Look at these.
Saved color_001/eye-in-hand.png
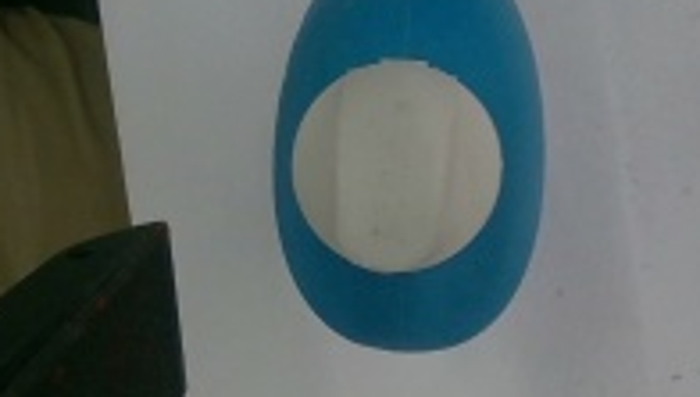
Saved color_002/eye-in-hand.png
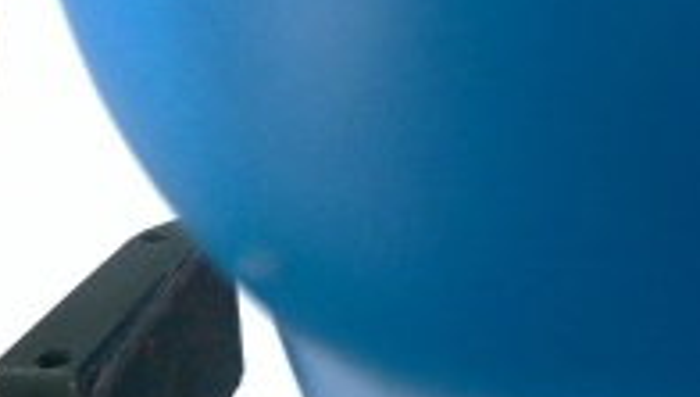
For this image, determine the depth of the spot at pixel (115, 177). 0.223 m
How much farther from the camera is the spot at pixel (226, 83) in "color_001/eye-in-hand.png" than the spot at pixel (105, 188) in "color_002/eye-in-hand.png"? 0.101 m
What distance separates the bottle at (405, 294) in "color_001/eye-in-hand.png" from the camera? 0.142 m
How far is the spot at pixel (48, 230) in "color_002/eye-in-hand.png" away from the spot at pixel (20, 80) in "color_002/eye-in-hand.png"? 0.056 m
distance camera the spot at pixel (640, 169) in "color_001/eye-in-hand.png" 0.298 m
